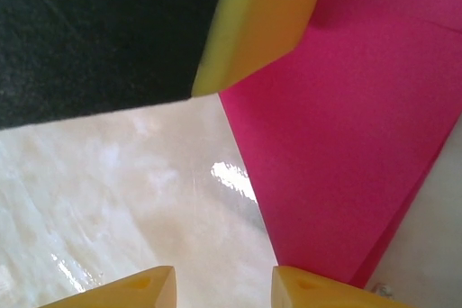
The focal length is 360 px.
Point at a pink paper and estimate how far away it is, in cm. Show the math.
Position in the image: (343, 122)
Endpoints: (268, 231), (394, 14)
Size in pixels = sqrt((394 - 268)^2 + (231 - 14)^2) = 251 px
Actual size ≈ 6.6 cm
Distance from the camera = focal length * actual size / size in pixels = 360 * 6.6 / 251 = 9.5 cm
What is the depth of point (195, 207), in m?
0.123
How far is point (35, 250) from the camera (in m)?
0.197
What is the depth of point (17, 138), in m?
0.187
